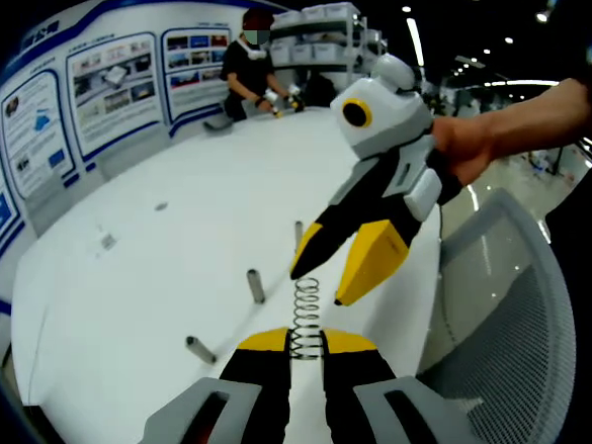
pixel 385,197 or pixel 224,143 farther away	pixel 224,143
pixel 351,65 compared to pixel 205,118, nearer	pixel 351,65
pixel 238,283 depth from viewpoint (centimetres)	29.0
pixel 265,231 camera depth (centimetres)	38.1
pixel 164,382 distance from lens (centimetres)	16.4
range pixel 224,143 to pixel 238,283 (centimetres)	76.2
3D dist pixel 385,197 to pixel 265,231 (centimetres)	27.8
